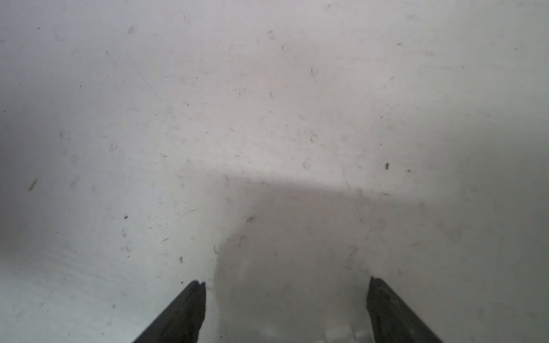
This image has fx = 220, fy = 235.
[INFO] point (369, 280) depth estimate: 0.098 meters
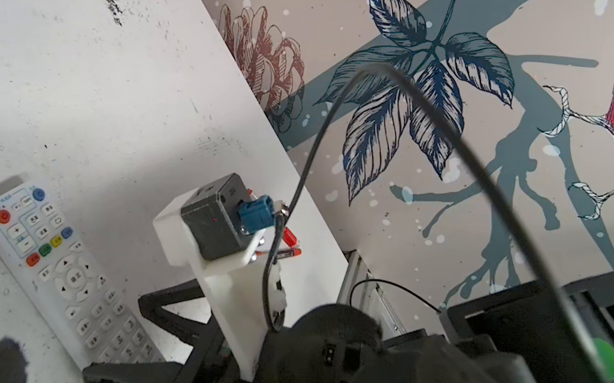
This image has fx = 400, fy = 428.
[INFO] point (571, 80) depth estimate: 0.664 meters
